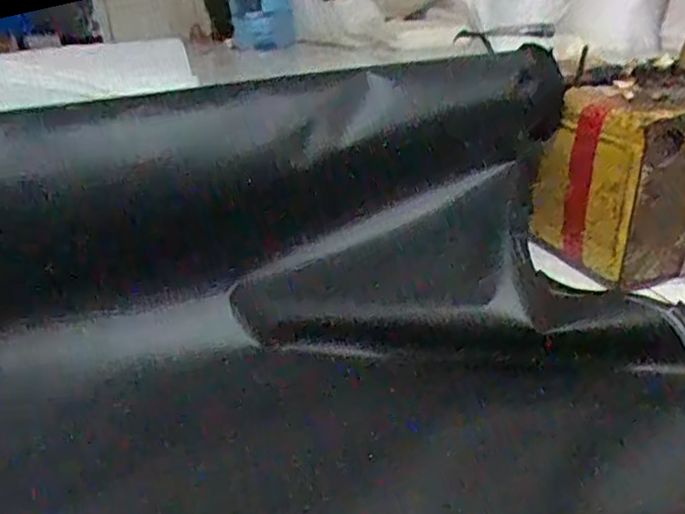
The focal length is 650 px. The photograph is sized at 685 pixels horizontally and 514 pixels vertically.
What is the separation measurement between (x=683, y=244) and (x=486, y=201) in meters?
0.270

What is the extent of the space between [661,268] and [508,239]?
0.716ft

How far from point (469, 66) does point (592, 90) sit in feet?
0.704

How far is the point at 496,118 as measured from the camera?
0.864 metres

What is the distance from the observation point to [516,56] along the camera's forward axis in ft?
3.047

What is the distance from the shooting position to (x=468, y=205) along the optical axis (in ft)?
2.817

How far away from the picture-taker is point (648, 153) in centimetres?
79.2

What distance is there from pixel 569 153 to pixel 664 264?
0.651 ft

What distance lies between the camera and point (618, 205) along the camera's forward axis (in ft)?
2.714

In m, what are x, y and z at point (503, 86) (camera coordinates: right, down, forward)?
(0.220, -0.230, 0.883)

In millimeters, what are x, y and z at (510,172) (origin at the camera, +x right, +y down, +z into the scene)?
(224, -111, 857)

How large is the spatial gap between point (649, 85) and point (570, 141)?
12.4cm

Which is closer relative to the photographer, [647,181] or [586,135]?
[647,181]

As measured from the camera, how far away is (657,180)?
2.671 feet

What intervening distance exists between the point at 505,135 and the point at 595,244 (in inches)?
7.37

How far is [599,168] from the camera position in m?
0.844

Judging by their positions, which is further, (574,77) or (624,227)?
(574,77)

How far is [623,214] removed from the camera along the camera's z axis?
0.825m

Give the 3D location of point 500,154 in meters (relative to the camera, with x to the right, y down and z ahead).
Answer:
(0.207, -0.134, 0.849)

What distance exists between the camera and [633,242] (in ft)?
2.739

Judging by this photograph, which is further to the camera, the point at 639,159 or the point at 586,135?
the point at 586,135
